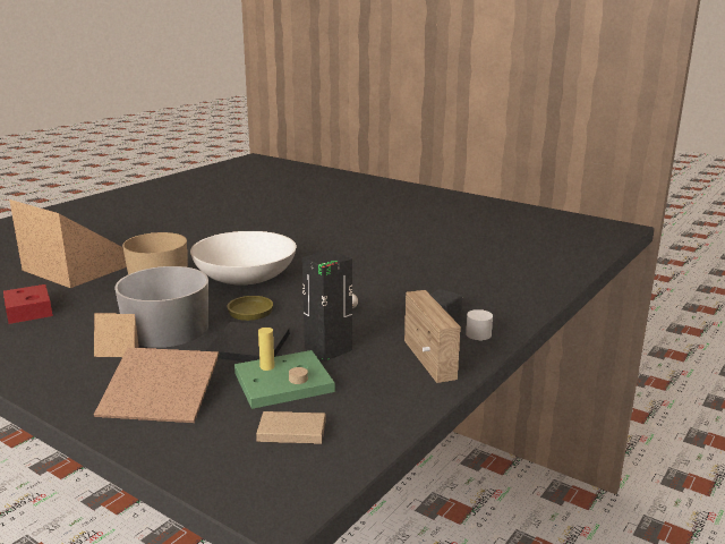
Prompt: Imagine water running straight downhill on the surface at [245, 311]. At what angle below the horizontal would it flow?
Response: 7°

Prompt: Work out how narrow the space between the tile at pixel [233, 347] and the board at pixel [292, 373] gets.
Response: 0.6 cm

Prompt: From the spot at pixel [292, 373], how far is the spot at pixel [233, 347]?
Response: 11.8 cm

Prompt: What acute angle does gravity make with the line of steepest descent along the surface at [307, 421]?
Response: 90°

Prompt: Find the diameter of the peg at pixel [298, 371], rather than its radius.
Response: 2.1 cm

